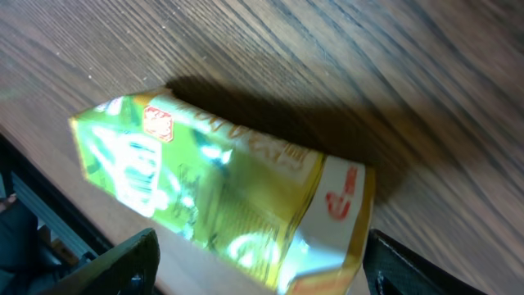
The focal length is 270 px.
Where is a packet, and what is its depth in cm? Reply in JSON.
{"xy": [266, 200], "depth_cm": 9.3}
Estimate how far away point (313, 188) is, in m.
0.094
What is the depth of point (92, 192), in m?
0.280
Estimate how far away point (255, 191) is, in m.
0.096
